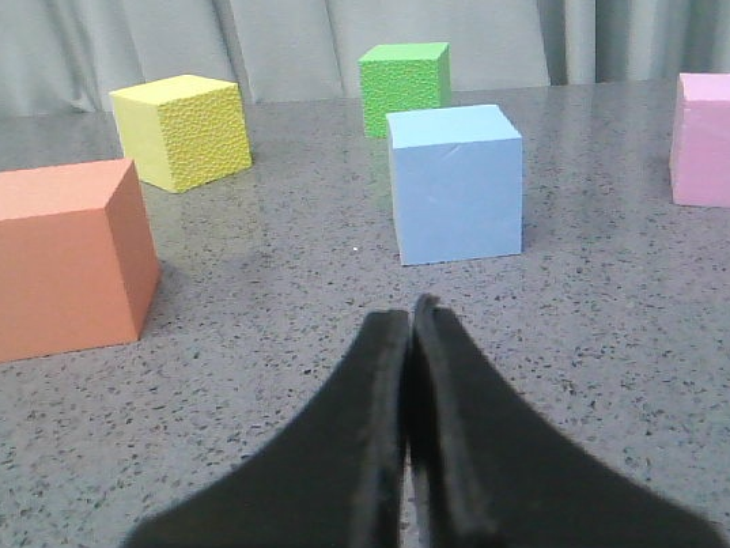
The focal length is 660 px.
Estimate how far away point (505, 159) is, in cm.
30.7
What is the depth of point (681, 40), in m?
0.646
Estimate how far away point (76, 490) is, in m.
0.208
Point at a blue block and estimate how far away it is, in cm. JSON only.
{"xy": [456, 182], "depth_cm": 31.0}
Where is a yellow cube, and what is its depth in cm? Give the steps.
Pixel: (181, 131)
Opposite edges: (123, 146), (245, 119)
Size in the image = √((245 - 123)² + (146 - 119)²) = 125 px
Actual size ≈ 8.3 cm
Distance from the camera = focal length · actual size / size in the image = 660 · 8.3 / 125 = 43.8 cm
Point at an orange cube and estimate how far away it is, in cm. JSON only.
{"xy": [56, 257], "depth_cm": 26.0}
